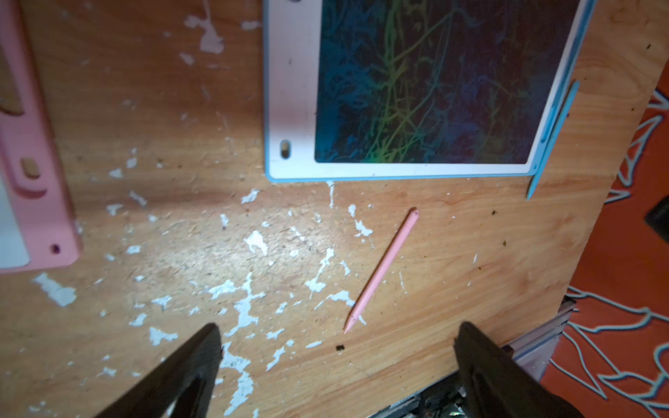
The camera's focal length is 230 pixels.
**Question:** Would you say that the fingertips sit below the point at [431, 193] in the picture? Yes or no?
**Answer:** yes

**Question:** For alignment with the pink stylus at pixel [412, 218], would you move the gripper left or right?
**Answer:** right

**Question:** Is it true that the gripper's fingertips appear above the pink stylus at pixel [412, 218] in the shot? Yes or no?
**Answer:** no

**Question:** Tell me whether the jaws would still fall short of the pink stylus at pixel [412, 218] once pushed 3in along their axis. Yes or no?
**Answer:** yes

